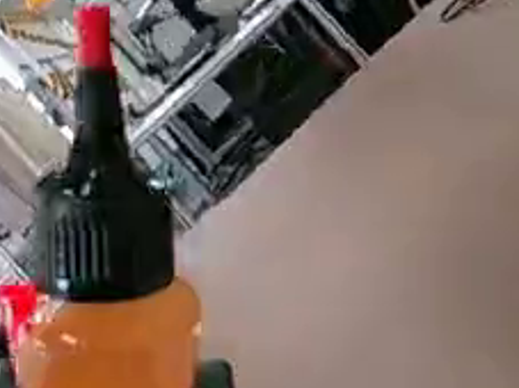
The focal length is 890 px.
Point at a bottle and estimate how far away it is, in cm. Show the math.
Pixel: (106, 345)
Edges: (29, 317), (198, 324)
Size in pixels = √((198 - 29)² + (324 - 317)²) = 169 px
Physical size ≈ 2.4 cm
Depth = focal length · physical size / size in pixels = 890 · 2.4 / 169 = 12.6 cm
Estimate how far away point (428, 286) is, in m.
0.529
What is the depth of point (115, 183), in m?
0.123
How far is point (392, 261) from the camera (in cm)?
60.6
